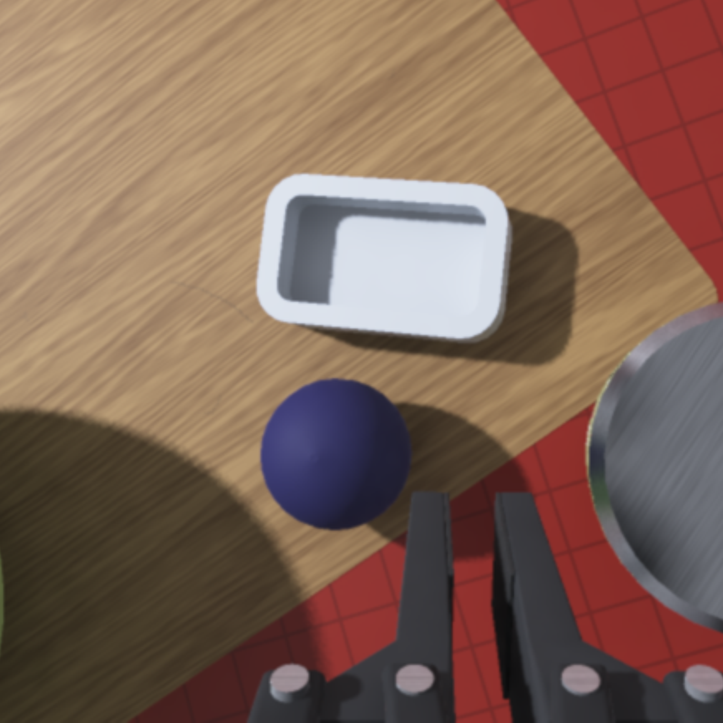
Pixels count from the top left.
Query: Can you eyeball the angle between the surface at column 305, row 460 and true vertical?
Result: 83°
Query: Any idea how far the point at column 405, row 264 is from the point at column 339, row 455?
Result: 2.6 in
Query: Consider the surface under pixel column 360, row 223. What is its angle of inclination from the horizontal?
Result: 0°
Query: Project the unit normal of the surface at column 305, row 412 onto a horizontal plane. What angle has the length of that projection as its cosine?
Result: 53°
